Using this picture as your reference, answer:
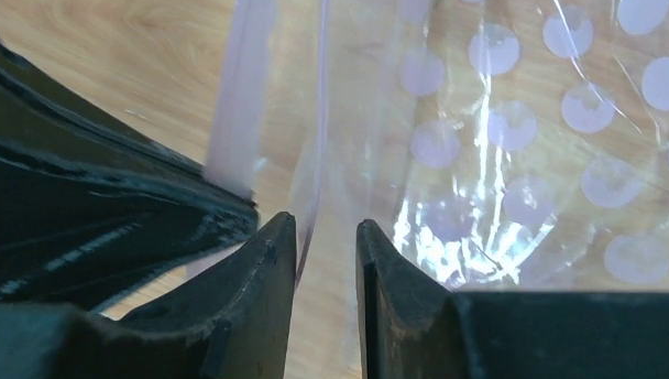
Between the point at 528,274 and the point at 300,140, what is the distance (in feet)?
0.47

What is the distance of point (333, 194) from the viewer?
26.4 cm

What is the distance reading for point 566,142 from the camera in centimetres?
24.3

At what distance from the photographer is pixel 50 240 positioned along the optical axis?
0.362ft

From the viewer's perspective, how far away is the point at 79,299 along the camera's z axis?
4.88 inches

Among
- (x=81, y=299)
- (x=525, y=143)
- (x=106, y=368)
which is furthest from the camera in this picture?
(x=525, y=143)

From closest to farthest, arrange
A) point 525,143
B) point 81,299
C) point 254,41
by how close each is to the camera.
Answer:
point 81,299 < point 525,143 < point 254,41

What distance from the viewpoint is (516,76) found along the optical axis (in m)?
0.25

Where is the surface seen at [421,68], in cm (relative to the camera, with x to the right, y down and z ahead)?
(4.8, -6.6, 25.6)

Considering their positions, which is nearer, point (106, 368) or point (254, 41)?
point (106, 368)

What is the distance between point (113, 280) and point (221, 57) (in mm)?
180

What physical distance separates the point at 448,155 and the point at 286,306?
14.9 cm

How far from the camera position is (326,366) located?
263mm

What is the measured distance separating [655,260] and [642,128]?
6.7 centimetres

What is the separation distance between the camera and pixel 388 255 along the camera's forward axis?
108 millimetres

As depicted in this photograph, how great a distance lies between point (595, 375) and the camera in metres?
0.03

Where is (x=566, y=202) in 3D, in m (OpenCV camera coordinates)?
(0.121, 0.006, 0.243)

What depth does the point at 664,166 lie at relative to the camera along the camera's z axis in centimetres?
23.5

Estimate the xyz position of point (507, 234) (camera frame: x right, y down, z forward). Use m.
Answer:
(0.091, 0.023, 0.248)

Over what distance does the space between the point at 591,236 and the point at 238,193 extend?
0.19m

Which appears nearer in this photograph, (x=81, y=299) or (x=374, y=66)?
(x=81, y=299)

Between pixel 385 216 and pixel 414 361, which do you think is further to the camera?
pixel 385 216
